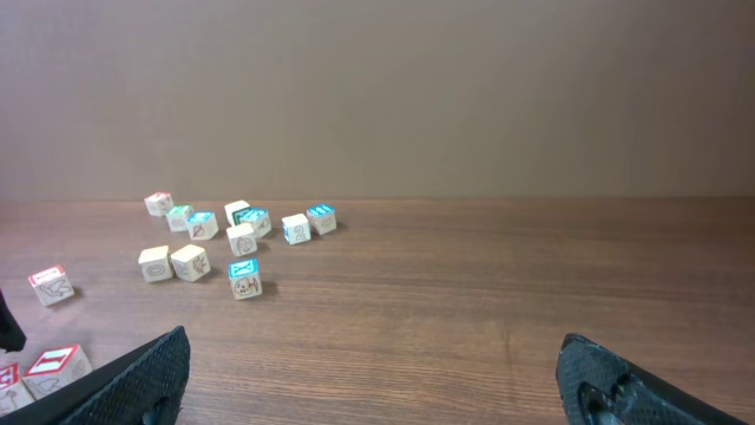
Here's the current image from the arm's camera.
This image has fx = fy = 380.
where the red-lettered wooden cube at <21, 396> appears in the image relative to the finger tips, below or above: Below.
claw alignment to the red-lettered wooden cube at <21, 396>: Left by 277 mm, down by 185 mm.
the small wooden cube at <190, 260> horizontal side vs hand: Left.
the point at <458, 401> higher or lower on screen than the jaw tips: Lower.
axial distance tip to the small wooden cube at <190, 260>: 309 mm.
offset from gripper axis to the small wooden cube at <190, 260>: Left by 217 mm, down by 167 mm.
